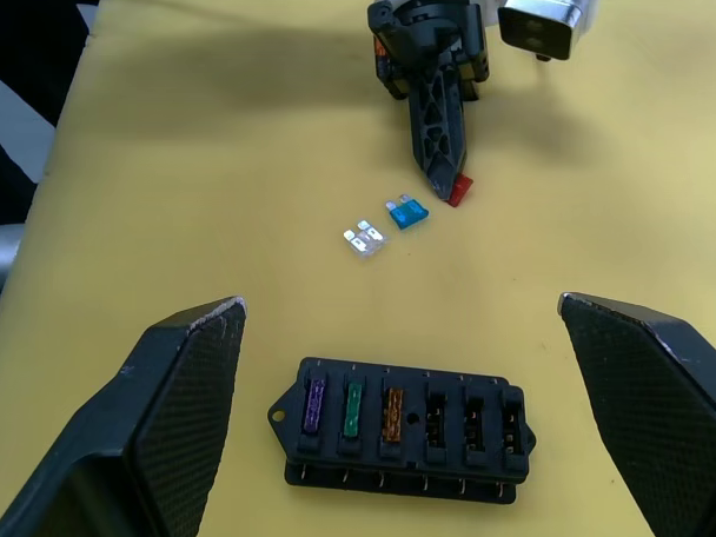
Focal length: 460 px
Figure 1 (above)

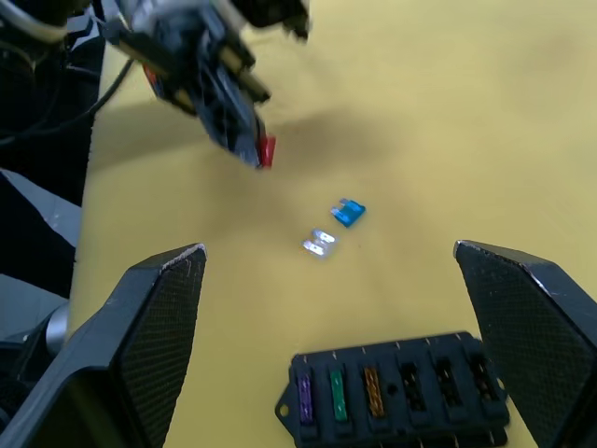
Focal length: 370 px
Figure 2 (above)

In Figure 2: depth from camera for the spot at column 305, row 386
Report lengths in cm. 15.9 centimeters.
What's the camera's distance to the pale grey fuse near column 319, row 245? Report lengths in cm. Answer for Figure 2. 23.1 centimeters.
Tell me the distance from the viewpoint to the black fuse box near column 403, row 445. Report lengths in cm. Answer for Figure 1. 16.7 centimeters.
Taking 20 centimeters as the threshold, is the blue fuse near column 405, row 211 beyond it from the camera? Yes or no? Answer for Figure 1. Yes.
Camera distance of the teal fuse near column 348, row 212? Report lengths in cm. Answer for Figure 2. 23.7 centimeters.
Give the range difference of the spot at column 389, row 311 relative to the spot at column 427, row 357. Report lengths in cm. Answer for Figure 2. 4.1 centimeters.
